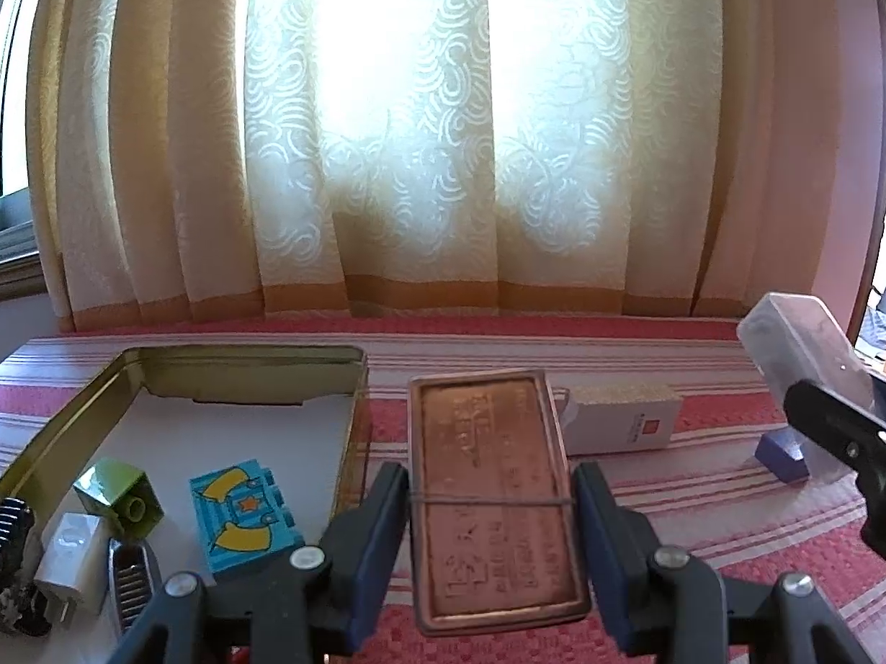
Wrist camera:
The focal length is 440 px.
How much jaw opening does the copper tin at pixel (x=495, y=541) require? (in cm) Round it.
4 centimeters.

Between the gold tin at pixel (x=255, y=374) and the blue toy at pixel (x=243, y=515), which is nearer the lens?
The blue toy.

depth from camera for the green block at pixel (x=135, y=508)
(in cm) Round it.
16 centimeters.

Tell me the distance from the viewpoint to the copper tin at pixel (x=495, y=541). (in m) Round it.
0.10 meters.

